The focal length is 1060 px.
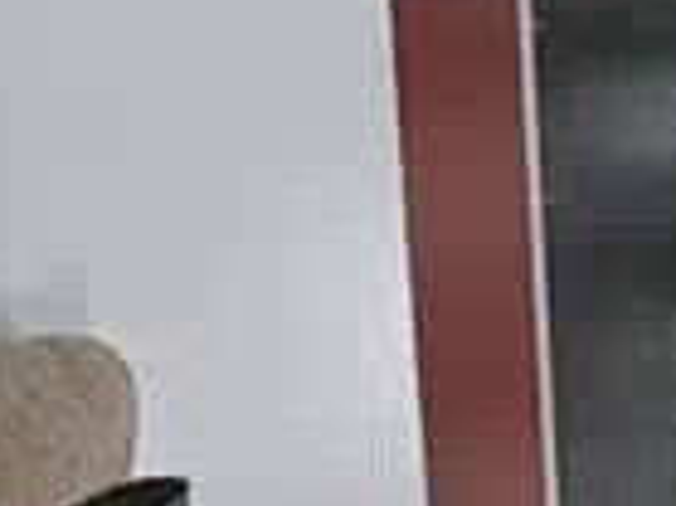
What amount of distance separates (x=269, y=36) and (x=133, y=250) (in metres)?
0.104

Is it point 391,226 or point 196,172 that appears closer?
point 196,172

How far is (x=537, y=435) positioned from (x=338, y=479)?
288.8 centimetres

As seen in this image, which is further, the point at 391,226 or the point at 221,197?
the point at 391,226

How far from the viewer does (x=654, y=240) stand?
14.406 feet

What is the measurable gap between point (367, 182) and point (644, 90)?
13.264 feet

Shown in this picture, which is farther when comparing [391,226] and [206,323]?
[391,226]

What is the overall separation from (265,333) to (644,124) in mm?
4104

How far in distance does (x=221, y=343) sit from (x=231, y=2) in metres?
0.121

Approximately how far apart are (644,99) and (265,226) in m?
4.109

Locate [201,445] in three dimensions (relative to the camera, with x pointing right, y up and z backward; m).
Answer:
(-0.044, -0.066, -0.391)

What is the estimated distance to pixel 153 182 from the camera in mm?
364

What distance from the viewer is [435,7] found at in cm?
259.3

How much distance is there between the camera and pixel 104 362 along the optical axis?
288mm

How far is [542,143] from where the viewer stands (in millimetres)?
3212

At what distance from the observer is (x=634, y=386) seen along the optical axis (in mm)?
4149

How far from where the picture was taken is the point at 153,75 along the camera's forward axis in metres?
0.362

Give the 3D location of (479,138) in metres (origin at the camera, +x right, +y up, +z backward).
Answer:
(0.381, 0.308, -2.833)

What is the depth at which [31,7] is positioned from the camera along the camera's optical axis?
1.050ft

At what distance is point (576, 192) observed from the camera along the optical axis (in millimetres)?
3530

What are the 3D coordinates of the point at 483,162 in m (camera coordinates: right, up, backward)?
(0.401, 0.246, -2.882)
